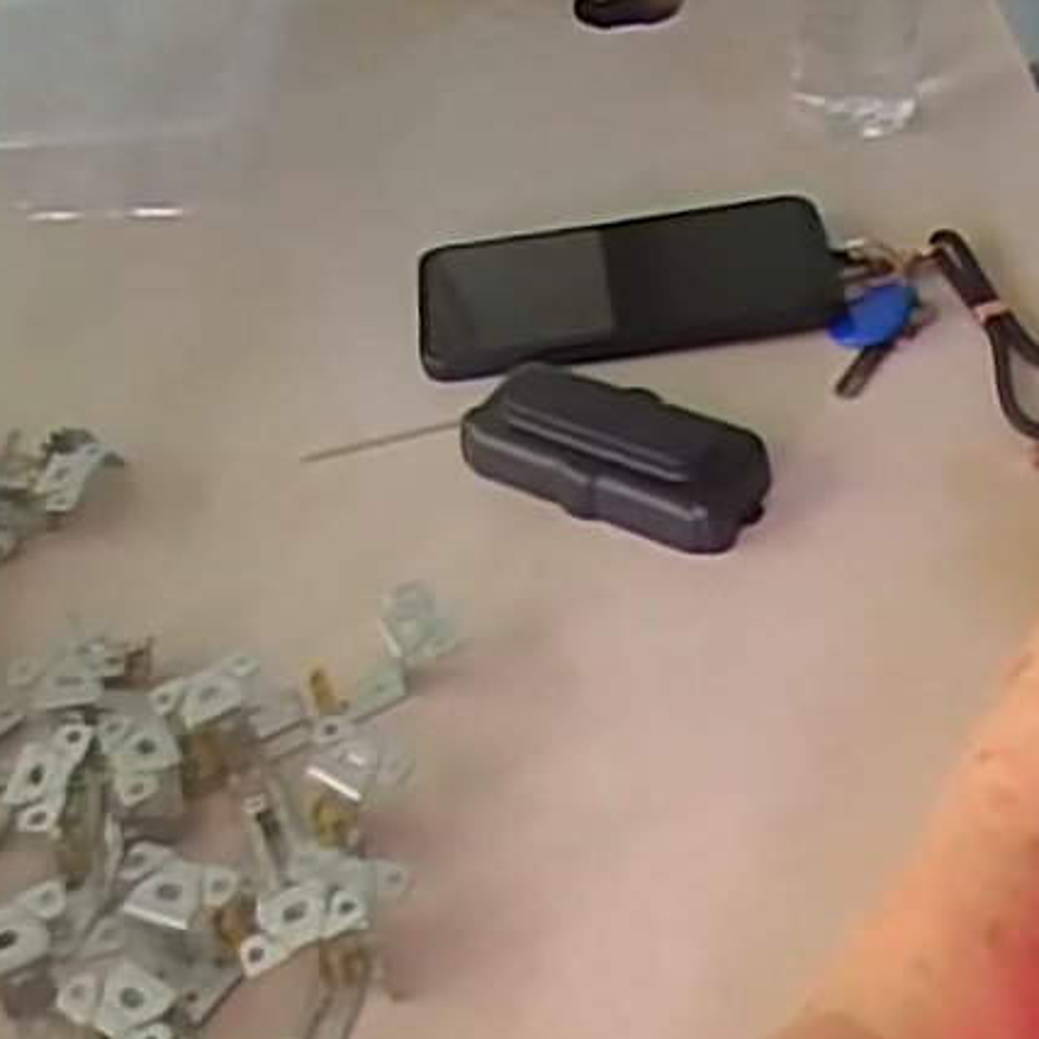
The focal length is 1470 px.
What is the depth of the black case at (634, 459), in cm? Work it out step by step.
Edge pixels: (468, 410), (765, 509)
Physical size ≈ 10.9 cm
Size in the image = √((765 − 468)² + (509 − 410)²) = 313 px
Distance from the camera = focal length × physical size / size in the image = 1470 × 10.9 / 313 = 51.2 cm
